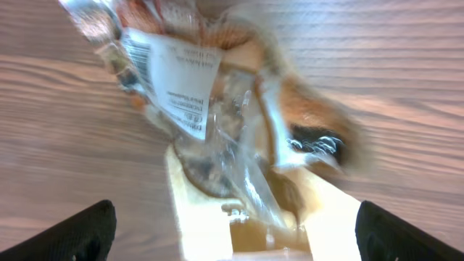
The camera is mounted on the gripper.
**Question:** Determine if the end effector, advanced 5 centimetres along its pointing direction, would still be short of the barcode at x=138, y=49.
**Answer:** Yes

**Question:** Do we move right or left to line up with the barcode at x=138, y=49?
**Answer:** Left

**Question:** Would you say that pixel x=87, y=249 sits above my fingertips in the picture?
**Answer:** No

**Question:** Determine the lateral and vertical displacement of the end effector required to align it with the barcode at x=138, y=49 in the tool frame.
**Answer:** Left by 6.4 centimetres / up by 5.2 centimetres

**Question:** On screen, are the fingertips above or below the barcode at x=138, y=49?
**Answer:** Below

